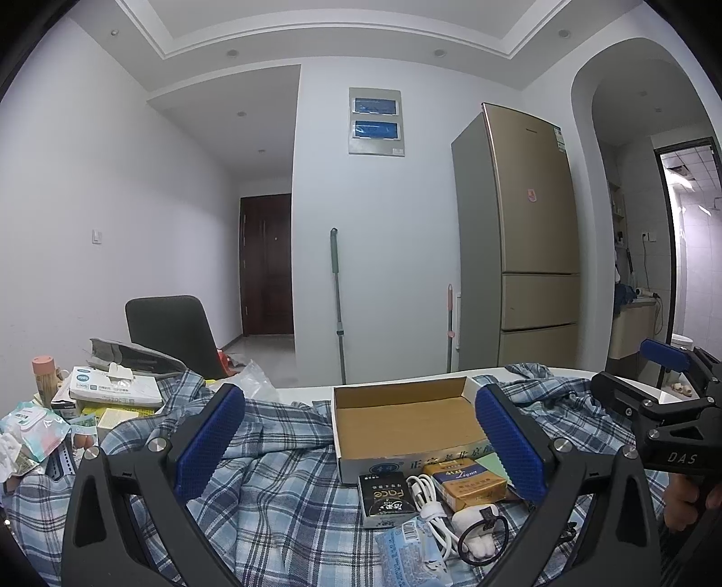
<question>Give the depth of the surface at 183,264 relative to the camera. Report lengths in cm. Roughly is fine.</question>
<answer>233 cm.</answer>
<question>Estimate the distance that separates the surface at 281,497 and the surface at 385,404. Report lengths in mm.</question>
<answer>253 mm.</answer>
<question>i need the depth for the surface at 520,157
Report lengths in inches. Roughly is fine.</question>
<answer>39 in.</answer>
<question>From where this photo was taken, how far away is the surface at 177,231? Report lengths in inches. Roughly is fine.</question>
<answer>85 in.</answer>
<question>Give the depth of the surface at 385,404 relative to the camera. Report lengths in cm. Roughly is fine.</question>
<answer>44 cm.</answer>
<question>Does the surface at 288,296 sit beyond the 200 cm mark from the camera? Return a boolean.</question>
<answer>True</answer>
